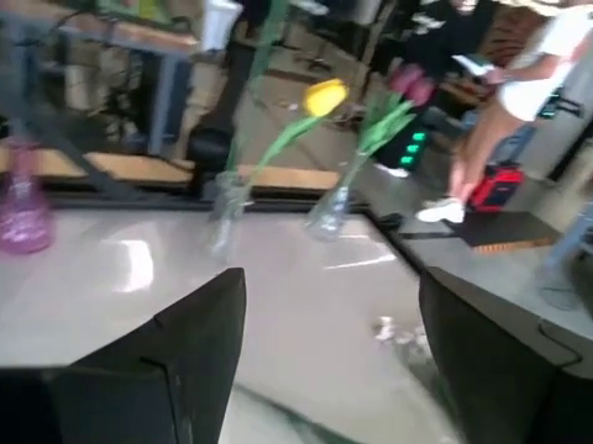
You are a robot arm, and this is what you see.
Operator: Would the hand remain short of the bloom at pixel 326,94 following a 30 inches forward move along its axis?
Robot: no
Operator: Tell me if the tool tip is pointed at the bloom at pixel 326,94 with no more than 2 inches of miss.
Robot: yes
